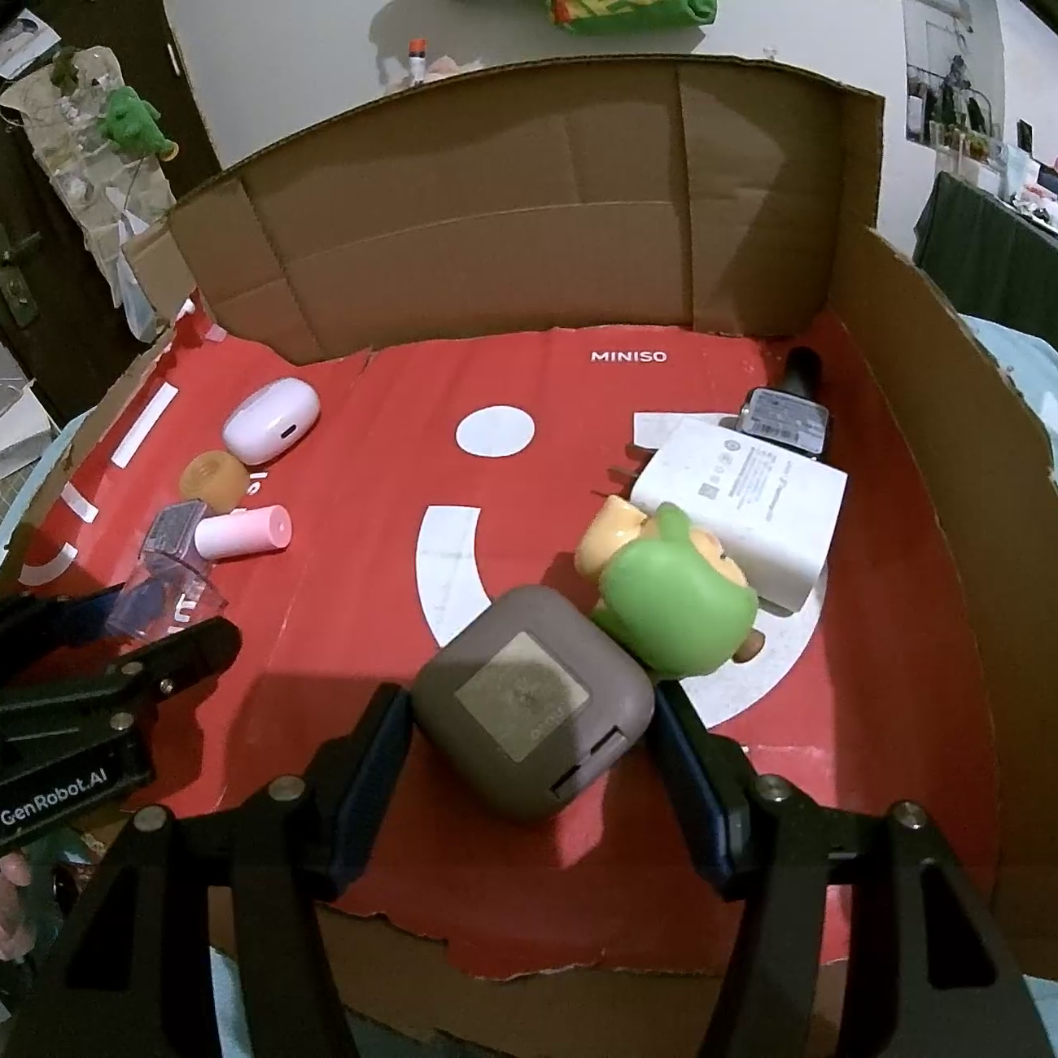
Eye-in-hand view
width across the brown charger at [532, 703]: 4.6 centimetres
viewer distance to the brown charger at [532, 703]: 10.6 centimetres
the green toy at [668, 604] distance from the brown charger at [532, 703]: 3.6 centimetres
